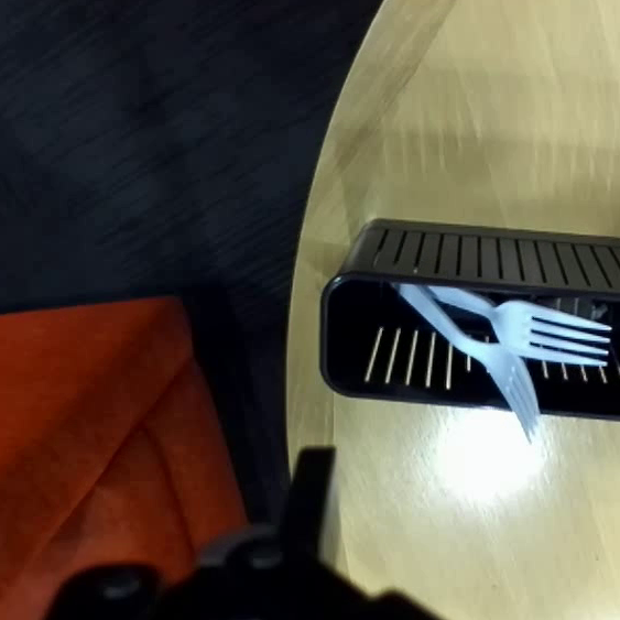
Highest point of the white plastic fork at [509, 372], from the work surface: 13.7 centimeters
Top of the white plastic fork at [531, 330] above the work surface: 11.9 centimeters
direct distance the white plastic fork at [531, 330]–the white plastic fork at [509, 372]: 2.3 centimeters
